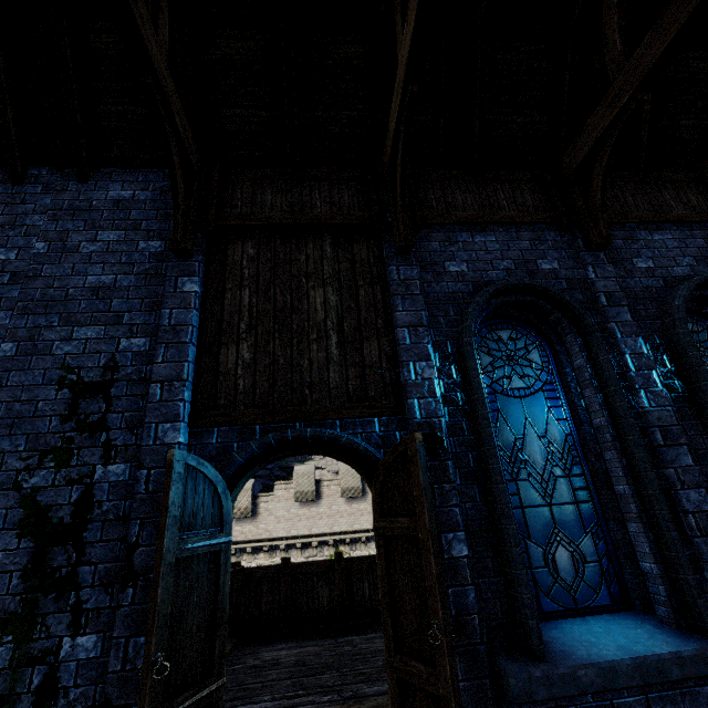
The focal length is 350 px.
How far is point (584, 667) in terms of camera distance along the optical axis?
3.11m

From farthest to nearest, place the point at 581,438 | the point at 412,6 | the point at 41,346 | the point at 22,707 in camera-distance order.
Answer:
the point at 581,438, the point at 41,346, the point at 412,6, the point at 22,707

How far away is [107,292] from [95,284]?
21cm

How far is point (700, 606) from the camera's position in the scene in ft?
11.3

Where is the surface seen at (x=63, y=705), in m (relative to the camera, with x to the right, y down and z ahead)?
(-2.49, 3.02, 3.04)

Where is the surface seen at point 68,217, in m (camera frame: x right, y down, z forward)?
(-4.04, -1.93, 5.00)

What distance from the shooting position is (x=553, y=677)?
3.06 m

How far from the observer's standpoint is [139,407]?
4059 millimetres

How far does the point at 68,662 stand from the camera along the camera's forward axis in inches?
124

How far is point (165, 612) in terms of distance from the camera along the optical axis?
2.90 metres

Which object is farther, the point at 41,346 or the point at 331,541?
the point at 331,541

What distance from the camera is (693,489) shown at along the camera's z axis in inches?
161

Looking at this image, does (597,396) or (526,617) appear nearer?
(526,617)

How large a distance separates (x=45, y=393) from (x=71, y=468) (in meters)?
0.97

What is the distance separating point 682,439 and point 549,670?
313cm

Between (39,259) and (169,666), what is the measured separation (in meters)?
5.00

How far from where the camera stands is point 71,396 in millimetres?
4051

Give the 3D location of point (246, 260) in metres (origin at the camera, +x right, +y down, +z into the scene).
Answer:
(-1.53, -1.33, 5.03)

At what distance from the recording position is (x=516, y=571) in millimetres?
3477

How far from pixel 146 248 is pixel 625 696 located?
24.2ft

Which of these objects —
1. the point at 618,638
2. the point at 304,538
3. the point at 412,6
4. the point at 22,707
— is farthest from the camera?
the point at 304,538

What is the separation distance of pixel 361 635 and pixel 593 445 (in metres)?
4.83

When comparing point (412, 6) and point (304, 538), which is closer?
point (412, 6)
